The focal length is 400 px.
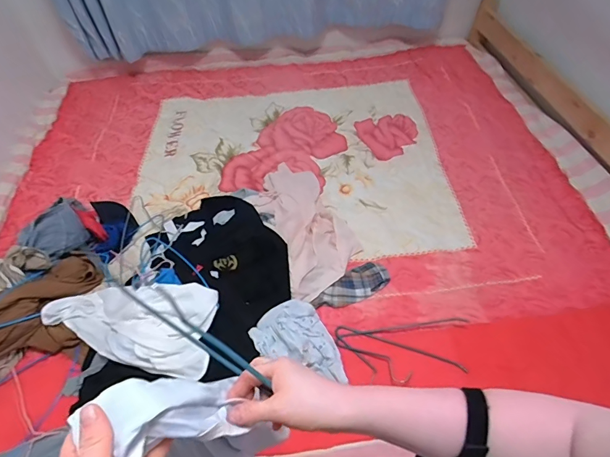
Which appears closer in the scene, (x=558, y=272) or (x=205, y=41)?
(x=558, y=272)

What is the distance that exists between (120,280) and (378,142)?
3.452ft

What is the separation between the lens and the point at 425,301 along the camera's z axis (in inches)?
44.76

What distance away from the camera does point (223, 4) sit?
5.344 ft

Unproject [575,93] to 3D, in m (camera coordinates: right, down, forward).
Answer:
(0.953, -0.476, 1.408)

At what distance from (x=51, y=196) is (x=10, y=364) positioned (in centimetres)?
60.0

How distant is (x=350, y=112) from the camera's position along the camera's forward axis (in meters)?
1.662

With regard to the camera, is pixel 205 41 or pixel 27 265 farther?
pixel 205 41

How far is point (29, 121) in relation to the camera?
1.551m

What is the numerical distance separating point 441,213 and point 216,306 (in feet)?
2.636

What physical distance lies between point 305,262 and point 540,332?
0.648 m

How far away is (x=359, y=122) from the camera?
1631 mm

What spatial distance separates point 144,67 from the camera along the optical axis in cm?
187.7

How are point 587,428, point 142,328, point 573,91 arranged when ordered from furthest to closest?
point 573,91 → point 142,328 → point 587,428

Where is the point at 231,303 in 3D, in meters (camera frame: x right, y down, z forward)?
(-0.191, 0.196, 1.042)

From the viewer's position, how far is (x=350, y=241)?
1.273 meters

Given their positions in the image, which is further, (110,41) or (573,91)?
(110,41)

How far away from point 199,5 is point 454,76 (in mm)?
1126

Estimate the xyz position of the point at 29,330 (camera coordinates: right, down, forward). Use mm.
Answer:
(-699, 258, 1012)

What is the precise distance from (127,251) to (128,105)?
2.565 feet

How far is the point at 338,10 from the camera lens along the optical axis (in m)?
1.749

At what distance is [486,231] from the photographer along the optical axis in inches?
50.62

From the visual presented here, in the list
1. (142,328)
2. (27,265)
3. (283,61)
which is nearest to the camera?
(142,328)
